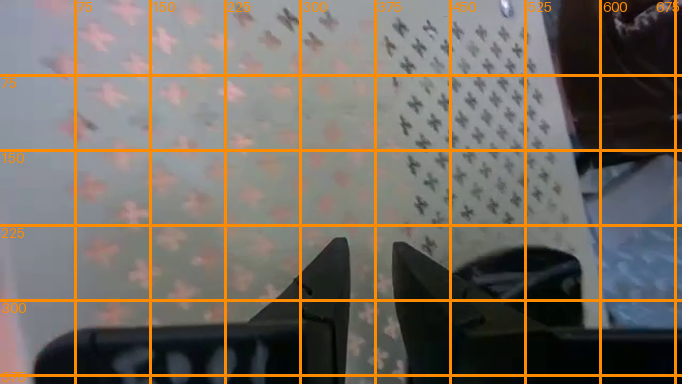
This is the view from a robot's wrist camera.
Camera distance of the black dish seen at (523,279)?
12.6 cm
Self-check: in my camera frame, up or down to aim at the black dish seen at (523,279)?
down
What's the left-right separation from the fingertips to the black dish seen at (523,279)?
right by 5.6 cm
